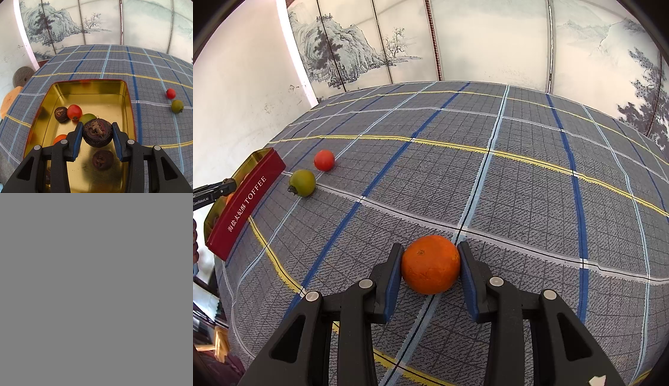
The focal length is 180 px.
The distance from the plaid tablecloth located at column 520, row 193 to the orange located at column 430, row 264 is 109 millimetres.
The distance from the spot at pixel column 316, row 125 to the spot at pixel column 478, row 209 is 478 millimetres.
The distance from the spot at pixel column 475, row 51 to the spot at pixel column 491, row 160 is 694 millimetres.
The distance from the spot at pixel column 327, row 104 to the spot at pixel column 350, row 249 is 662 millimetres.
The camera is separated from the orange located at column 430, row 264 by 95 millimetres.
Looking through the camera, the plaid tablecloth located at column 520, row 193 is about 154 millimetres away.
